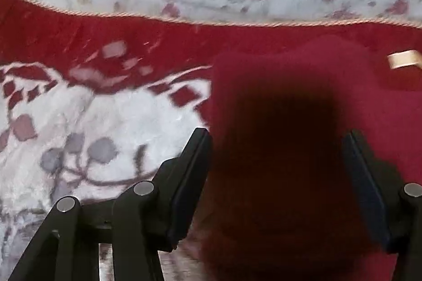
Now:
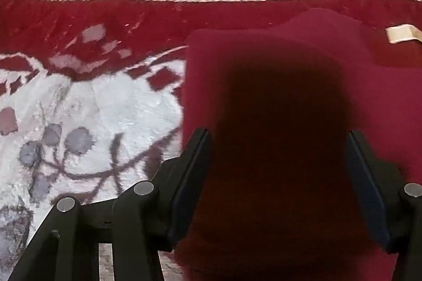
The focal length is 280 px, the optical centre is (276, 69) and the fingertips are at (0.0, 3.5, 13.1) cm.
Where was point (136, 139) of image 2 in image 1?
[160, 151]
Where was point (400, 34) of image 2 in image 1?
[402, 60]
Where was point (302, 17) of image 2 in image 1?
[312, 43]
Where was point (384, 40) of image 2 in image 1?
[387, 66]
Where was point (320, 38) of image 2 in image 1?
[330, 62]
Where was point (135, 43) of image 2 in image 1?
[156, 61]
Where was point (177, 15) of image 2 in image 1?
[195, 37]
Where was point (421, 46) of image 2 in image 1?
[421, 71]
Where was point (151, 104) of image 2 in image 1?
[174, 119]
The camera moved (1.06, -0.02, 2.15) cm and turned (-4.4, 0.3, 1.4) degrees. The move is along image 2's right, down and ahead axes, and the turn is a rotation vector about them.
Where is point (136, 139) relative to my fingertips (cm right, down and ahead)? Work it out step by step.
Match in image 1: (160, 151)
Lens distortion: too large to triangulate
Estimated depth ≈ 17.3 cm
Right of the camera ≈ -9.8 cm
Down from the camera ≈ 4.9 cm
Offset = (right, down, depth) − fingertips = (-9.8, 4.9, 17.3) − (0.0, 3.5, 13.1) = (-9.8, 1.4, 4.2) cm
Between the fingers? no
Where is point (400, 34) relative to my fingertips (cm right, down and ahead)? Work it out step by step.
Match in image 1: (402, 60)
Lens distortion: too large to triangulate
Estimated depth ≈ 24.7 cm
Right of the camera ≈ 11.8 cm
Down from the camera ≈ -3.4 cm
Offset = (right, down, depth) − fingertips = (11.8, -3.4, 24.7) − (0.0, 3.5, 13.1) = (11.8, -6.9, 11.6) cm
Between the fingers? no
